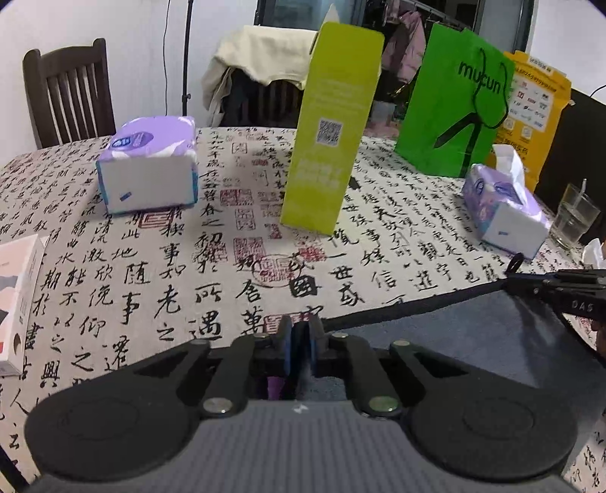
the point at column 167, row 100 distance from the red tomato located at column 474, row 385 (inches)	Not in the image
tabletop pixel	column 212, row 243
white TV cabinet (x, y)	Not in the image
